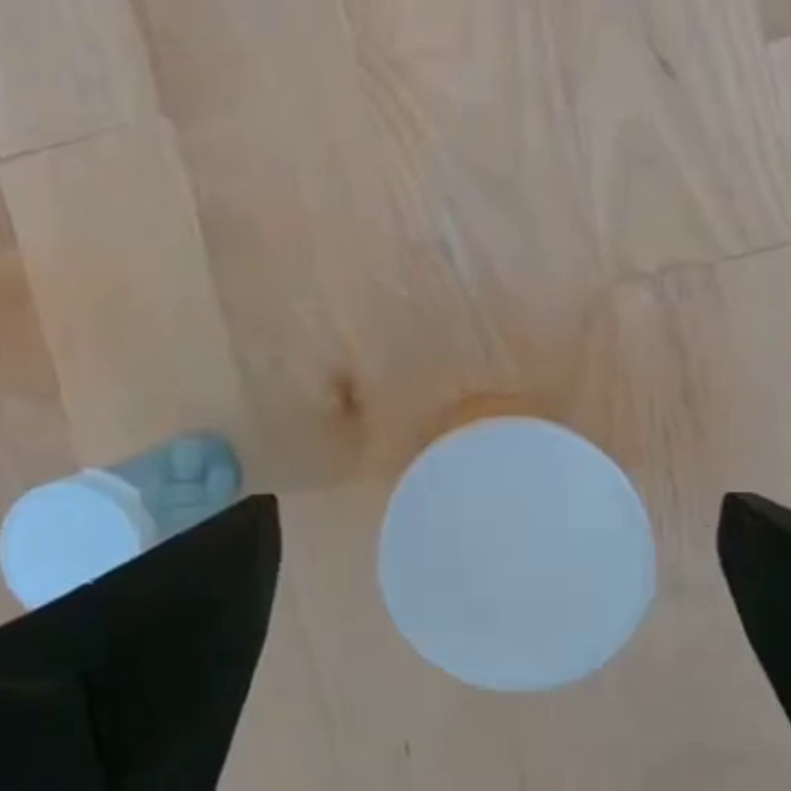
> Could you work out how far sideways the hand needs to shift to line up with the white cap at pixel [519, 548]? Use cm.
Just about 0.4 cm right.
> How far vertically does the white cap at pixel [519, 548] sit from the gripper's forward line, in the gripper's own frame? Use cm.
You need 0.5 cm down.
